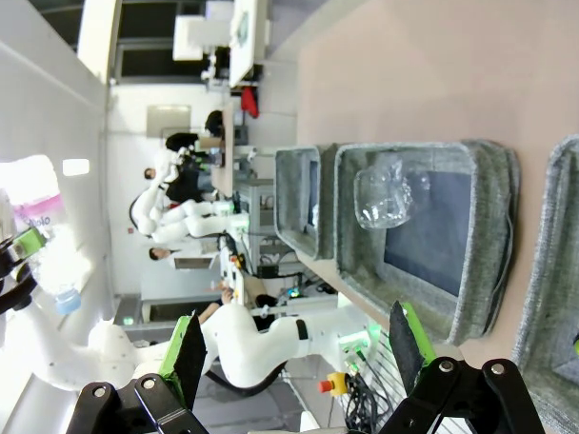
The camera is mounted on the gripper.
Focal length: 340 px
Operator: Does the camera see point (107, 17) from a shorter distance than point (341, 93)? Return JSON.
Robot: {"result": false}
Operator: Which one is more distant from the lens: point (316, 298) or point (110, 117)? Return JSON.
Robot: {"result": "point (110, 117)"}
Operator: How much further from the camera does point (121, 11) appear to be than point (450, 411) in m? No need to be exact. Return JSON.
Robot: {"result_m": 4.9}
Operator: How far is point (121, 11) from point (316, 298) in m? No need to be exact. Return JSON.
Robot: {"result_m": 5.9}
